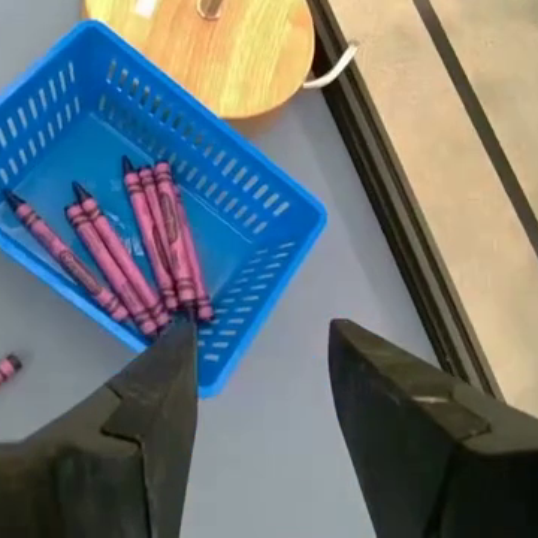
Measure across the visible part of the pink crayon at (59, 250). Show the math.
Physical size ≈ 8.8 cm
Endpoints: (5, 193), (124, 319)
Apparent size = √((124 - 5)² + (319 - 193)²) = 173 px
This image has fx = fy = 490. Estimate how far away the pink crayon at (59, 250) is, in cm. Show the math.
Depth = focal length · physical size / apparent size = 490 · 8.8 / 173 = 24.9 cm
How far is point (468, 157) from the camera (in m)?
1.49
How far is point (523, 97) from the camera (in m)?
1.65
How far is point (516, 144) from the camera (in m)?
1.58
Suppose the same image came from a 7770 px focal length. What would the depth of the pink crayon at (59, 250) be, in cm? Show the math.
Depth = focal length · physical size / apparent size = 7770 · 8.8 / 173 = 395.2 cm
